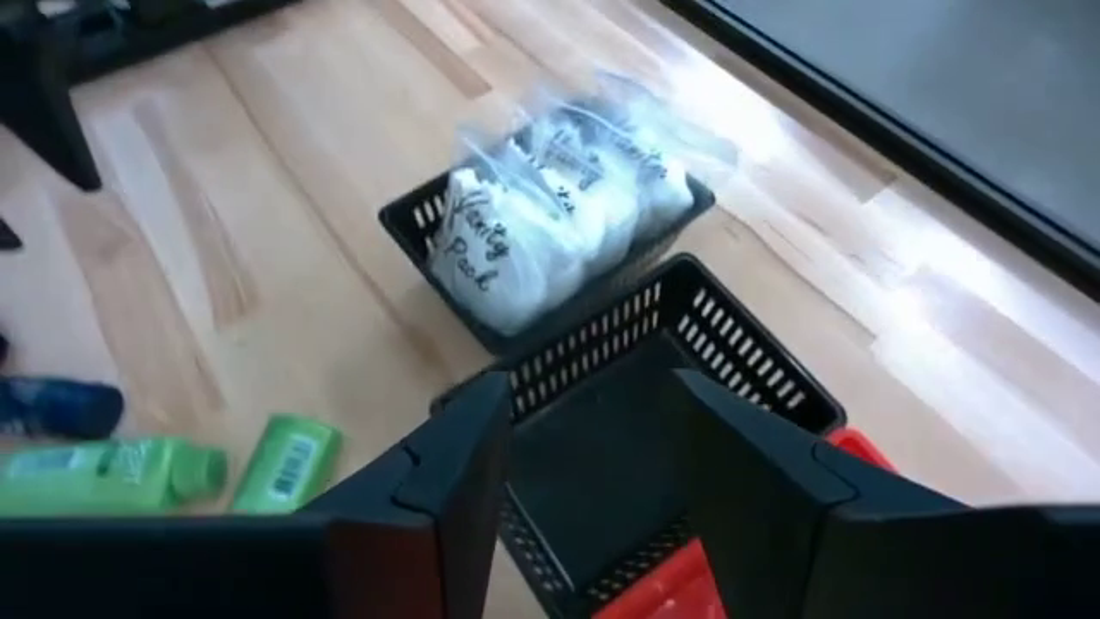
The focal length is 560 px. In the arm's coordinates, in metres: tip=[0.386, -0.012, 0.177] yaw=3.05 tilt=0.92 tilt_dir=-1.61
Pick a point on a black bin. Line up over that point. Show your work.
Black bin: at (593, 525)
Spot straight below the gripper: (593, 550)
Offset right in the image ≈ 0.001 m
Offset up in the image ≈ 0.011 m
Image right, in the arm's axes = (cos(yaw), sin(yaw)) = (cos(3.05), sin(3.05)) = (-0.996, 0.091)
Image up, in the arm's axes = (-sin(yaw), cos(yaw)) = (-0.091, -0.996)
Move = offset right × image right + offset up × image up = 0.001 × (-0.996, 0.091) + 0.011 × (-0.091, -0.996) = (-0.002, -0.011) m
Goal = tip + move = (0.386, -0.012) + (-0.002, -0.011) = (0.384, -0.023) m
Length of the move = √((-0.002)² + (-0.011)²) = 0.011 m
Lined up before the move (within 0.02 m)? 0.011 < 0.02, so yes
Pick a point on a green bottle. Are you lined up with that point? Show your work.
Green bottle: at (112, 478)
Spot straight below the gripper: (593, 550)
Offset right in the image ≈ -0.223 m
Offset up in the image ≈ 0.025 m
Image right, in the arm's axes = (cos(yaw), sin(yaw)) = (cos(3.05), sin(3.05)) = (-0.996, 0.091)
Image up, in the arm's axes = (-sin(yaw), cos(yaw)) = (-0.091, -0.996)
Move = offset right × image right + offset up × image up = -0.223 × (-0.996, 0.091) + 0.025 × (-0.091, -0.996) = (0.220, -0.045) m
Goal = tip + move = (0.386, -0.012) + (0.220, -0.045) = (0.606, -0.057) m
Length of the move = √(0.220² + (-0.045)²) = 0.225 m
Lined up (within 0.02 m)? 0.225 ≥ 0.02, so no
